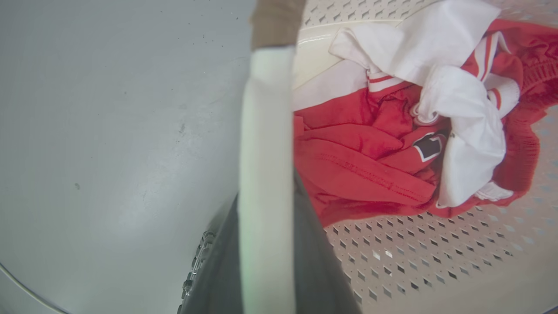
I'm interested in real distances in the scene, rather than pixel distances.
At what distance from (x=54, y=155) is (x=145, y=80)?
23.0 centimetres

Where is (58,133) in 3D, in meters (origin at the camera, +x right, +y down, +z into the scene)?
(-0.422, -0.033, 0.392)

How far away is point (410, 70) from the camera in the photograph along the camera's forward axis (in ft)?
0.649

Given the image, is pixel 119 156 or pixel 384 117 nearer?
pixel 384 117

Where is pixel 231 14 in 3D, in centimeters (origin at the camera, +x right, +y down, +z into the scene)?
(-8.3, -24.8, 38.3)

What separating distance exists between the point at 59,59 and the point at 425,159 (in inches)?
23.29

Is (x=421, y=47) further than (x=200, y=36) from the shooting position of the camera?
No

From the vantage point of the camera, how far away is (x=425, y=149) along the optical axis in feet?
0.669

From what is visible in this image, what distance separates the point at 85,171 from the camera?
0.379m

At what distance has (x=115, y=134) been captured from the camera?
37.7 centimetres

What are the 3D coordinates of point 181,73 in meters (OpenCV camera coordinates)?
(-0.178, -0.143, 0.391)

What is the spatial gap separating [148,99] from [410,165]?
41.9 cm

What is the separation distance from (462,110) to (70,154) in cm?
58.6

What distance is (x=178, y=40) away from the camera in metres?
0.384

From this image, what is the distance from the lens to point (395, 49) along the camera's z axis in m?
0.201

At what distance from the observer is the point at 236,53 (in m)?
0.385

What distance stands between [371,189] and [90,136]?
47.2cm

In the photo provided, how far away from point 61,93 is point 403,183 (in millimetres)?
573

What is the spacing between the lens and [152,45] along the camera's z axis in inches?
15.00

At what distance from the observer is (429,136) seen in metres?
0.205

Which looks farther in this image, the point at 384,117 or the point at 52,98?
the point at 52,98
